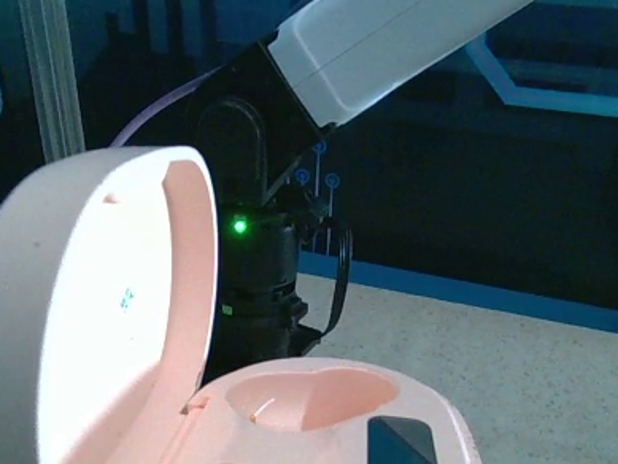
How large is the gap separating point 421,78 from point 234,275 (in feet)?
1.24

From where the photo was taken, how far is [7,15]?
2.378 feet

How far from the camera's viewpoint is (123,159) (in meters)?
0.06

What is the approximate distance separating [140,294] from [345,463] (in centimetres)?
3.8

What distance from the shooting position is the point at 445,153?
67.3cm

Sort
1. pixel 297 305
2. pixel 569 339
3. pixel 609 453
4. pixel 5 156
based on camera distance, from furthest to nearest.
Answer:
1. pixel 5 156
2. pixel 569 339
3. pixel 609 453
4. pixel 297 305

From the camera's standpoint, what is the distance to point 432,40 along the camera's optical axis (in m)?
0.29

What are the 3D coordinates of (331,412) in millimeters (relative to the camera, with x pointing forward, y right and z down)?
(93, 3, 28)

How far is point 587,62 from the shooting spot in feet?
1.96

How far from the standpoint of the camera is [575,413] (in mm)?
504

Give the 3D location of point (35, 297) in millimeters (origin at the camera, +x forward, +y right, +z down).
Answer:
(47, -21, 5)

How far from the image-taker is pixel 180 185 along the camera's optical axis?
0.289ft

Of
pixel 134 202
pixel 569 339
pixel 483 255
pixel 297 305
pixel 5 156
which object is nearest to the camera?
pixel 134 202

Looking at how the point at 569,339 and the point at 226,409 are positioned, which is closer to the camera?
the point at 226,409

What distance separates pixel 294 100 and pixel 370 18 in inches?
2.03

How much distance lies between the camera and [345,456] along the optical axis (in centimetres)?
7.1

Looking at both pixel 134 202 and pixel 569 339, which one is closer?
pixel 134 202

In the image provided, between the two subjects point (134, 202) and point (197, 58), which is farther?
point (197, 58)

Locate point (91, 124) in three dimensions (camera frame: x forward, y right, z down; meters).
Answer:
(0.810, -0.282, -0.138)

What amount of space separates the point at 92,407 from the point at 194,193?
0.107 ft

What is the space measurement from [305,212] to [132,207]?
11.09 inches

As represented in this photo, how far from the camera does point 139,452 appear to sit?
7.8 centimetres

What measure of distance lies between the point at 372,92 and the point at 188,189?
0.23 meters
